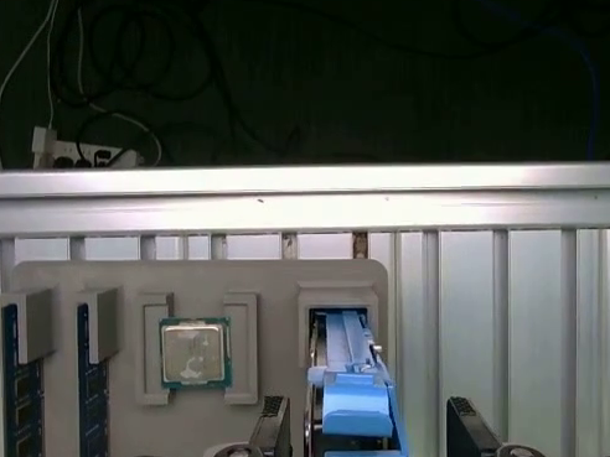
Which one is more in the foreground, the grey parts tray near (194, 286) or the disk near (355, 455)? The disk
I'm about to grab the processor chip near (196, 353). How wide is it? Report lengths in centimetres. 3.7 centimetres
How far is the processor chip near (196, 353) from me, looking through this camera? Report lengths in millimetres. 256 millimetres
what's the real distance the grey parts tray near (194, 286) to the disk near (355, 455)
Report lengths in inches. 6.7 inches
